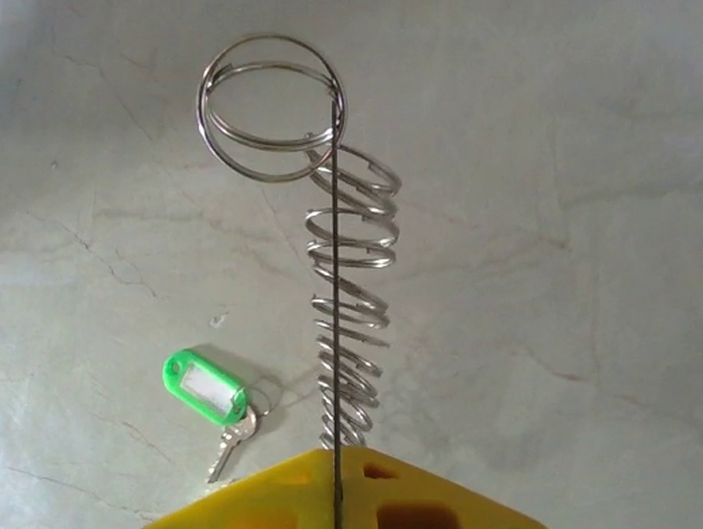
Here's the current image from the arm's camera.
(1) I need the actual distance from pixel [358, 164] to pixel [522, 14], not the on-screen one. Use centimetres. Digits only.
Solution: 9.8
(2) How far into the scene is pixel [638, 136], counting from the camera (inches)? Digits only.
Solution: 8.8
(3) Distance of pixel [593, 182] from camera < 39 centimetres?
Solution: Yes
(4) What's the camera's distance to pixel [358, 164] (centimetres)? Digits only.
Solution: 25.1
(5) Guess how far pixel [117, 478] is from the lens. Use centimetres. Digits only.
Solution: 25.9
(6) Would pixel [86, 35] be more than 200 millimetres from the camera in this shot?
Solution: Yes
